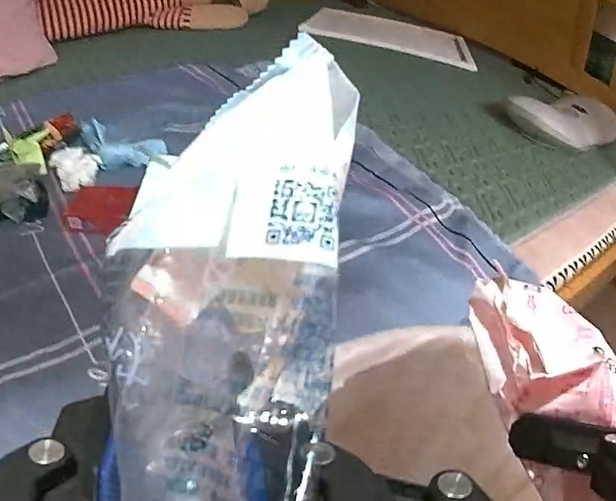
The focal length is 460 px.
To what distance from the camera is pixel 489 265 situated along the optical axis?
0.478 metres

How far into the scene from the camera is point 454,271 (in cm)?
46.0

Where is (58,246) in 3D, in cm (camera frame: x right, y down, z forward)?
(-24.0, -0.4, 39.6)

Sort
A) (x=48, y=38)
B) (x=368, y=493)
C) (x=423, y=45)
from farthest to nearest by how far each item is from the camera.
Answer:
(x=423, y=45) > (x=48, y=38) > (x=368, y=493)

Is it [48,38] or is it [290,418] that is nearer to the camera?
[290,418]

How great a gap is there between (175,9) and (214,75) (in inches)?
18.47

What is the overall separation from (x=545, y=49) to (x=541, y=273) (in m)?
1.039

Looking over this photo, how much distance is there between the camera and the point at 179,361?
76 mm

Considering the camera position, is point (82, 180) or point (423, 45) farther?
point (423, 45)

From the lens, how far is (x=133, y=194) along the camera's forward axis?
44.2 cm

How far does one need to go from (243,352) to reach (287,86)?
0.055 metres

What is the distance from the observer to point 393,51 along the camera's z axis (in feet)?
3.675

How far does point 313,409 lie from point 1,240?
1.437 ft

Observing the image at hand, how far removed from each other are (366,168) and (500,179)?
22.8 centimetres

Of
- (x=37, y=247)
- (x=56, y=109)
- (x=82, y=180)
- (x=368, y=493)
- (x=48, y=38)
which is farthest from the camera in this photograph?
(x=48, y=38)

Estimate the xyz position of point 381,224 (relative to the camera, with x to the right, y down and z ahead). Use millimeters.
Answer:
(81, -28, 496)

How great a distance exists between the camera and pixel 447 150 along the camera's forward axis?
687 millimetres

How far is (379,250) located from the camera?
46.3 cm

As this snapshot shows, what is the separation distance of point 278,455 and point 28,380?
29.2 cm

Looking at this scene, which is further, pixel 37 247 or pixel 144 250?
pixel 37 247

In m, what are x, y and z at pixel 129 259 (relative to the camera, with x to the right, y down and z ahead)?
(-0.034, 0.002, 0.081)

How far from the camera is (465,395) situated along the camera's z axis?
11.65 inches

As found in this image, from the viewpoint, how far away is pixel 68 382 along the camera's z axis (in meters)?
0.289
